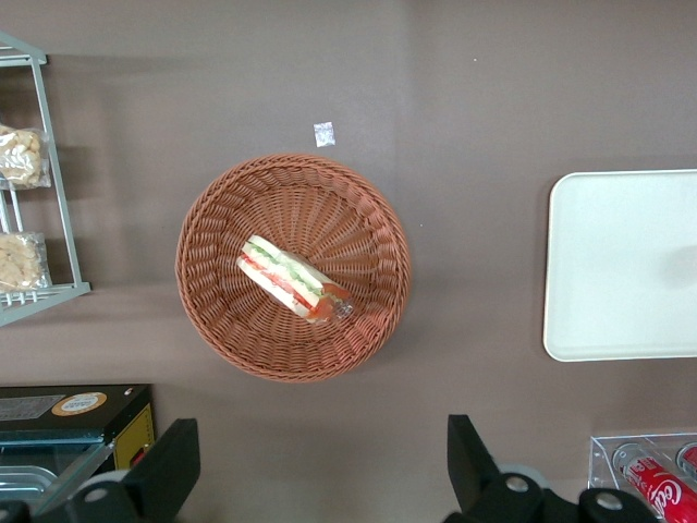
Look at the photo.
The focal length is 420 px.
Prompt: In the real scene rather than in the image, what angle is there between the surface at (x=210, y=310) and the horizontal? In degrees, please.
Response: 57

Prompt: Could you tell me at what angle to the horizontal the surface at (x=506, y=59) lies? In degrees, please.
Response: 0

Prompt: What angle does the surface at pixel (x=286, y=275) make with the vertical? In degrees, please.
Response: 49

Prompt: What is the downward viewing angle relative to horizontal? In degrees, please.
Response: 80

